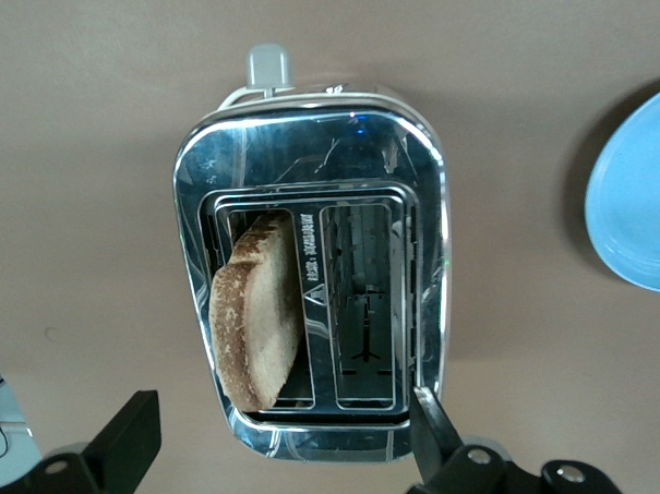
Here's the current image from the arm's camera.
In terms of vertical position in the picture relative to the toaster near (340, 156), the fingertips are further down.
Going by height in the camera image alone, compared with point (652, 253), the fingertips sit lower.
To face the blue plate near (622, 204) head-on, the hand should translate 286 millimetres right and 72 millimetres up.
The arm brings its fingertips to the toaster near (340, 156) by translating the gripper 23 millimetres right, 98 millimetres up and 57 millimetres forward.
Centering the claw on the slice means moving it 20 millimetres left and 15 millimetres up.
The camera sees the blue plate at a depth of 375 millimetres.
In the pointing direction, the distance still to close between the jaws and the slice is 61 millimetres.
